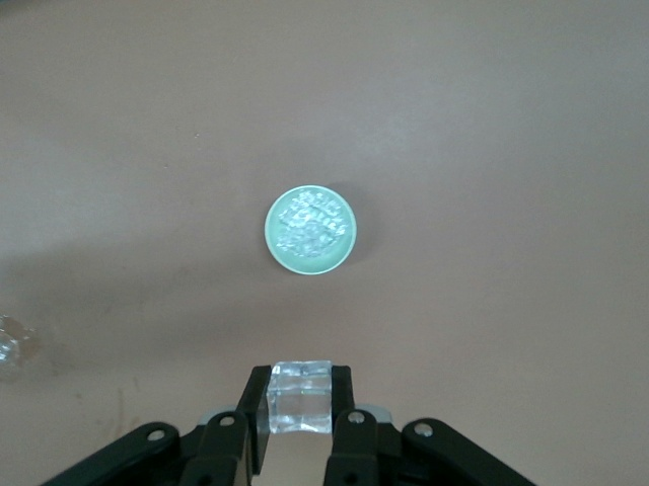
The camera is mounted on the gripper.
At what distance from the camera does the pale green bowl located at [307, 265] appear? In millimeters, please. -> About 612 millimeters
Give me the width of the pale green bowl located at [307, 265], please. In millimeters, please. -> About 137 millimeters
